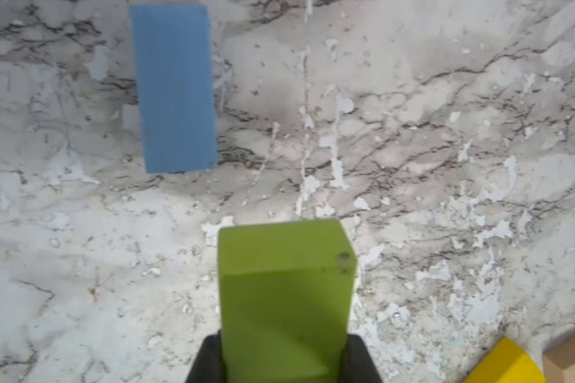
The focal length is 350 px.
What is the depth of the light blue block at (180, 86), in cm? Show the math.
True size ≈ 2.8 cm
Edges: (137, 90), (212, 84)
Size in pixels = √((212 - 137)² + (90 - 84)²) = 75 px
Distance from the camera = focal length × true size / size in pixels = 350 × 2.8 / 75 = 13.1 cm
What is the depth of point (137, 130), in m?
0.149
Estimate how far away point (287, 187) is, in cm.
16.9
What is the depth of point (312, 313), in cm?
7.7
